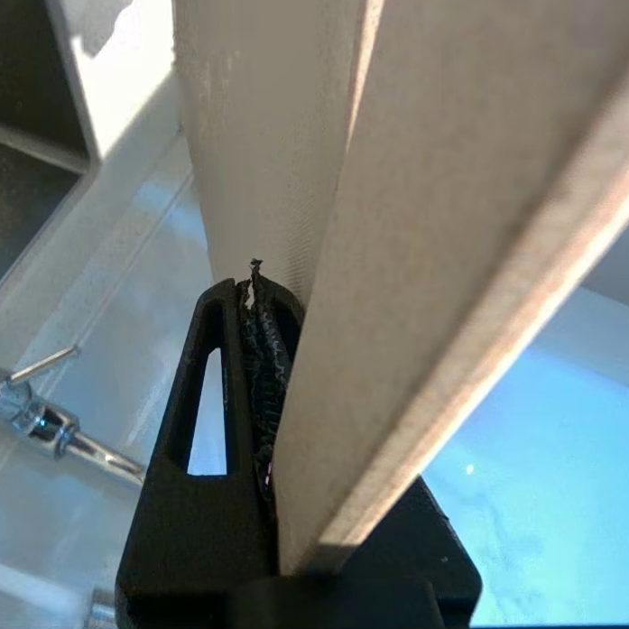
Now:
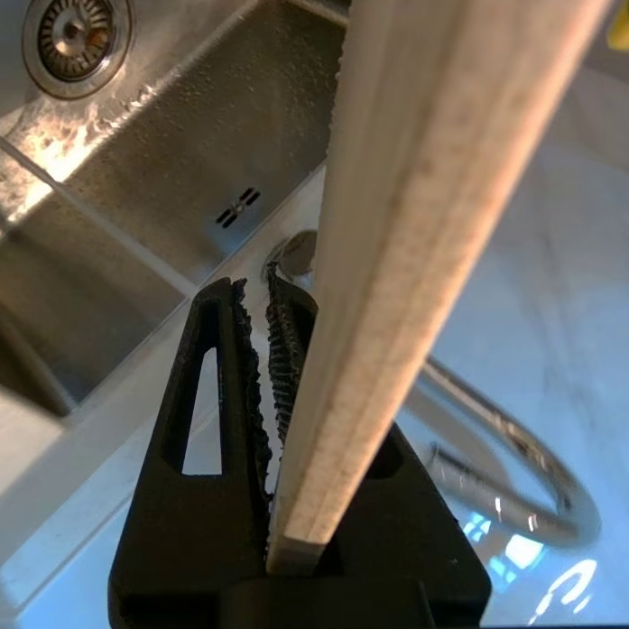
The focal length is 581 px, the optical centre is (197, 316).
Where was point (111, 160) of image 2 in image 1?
out of view
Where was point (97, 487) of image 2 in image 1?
out of view
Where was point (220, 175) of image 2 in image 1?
out of view
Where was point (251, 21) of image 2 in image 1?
out of view
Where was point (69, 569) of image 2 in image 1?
out of view
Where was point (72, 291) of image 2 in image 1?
out of view
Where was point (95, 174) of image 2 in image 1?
out of view
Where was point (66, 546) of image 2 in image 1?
out of view
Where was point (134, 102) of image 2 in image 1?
out of view
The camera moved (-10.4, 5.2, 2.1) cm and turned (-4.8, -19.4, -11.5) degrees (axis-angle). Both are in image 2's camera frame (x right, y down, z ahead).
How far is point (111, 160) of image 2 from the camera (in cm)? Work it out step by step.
In image 1: out of view, so can't triangulate
Depth by eye ≈ 60.6 cm
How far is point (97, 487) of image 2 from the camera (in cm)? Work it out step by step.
In image 1: out of view, so can't triangulate
Depth by eye ≈ 56.8 cm
